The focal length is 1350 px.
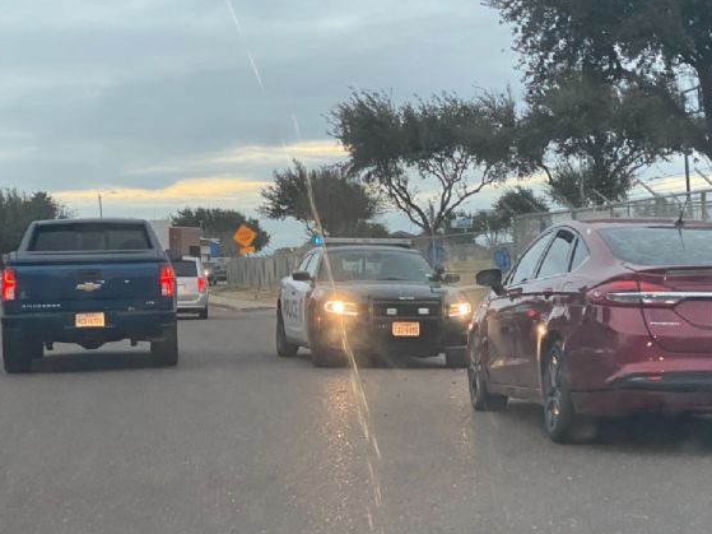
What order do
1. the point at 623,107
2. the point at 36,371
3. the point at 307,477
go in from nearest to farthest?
the point at 307,477
the point at 36,371
the point at 623,107

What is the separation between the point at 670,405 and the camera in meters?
8.26

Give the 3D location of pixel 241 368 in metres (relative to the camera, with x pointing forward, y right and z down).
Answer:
(16.20, -1.37, 1.22)

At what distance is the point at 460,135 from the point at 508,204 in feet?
29.5

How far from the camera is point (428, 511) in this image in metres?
6.82

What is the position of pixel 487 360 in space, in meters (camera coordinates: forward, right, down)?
(10.77, 1.05, 0.75)

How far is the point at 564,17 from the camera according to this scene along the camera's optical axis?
27544 millimetres

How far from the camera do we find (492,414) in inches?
427

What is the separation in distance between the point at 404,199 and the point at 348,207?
1143 centimetres

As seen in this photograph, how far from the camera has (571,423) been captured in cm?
877

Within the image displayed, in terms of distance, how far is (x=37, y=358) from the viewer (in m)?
18.6

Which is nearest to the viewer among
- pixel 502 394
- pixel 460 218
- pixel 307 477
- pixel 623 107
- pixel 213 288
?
pixel 307 477

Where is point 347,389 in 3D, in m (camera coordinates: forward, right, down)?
(13.26, -0.09, 1.20)

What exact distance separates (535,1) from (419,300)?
1333cm

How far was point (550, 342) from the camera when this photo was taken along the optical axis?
9144 mm

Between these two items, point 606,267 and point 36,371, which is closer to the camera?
point 606,267

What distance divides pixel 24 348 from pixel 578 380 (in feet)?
30.2

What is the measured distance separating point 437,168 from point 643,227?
44460 mm

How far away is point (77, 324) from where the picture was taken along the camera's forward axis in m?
15.8

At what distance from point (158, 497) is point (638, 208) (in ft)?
43.4

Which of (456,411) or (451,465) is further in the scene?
(456,411)

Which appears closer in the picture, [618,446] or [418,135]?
[618,446]

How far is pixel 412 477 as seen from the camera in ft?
25.7
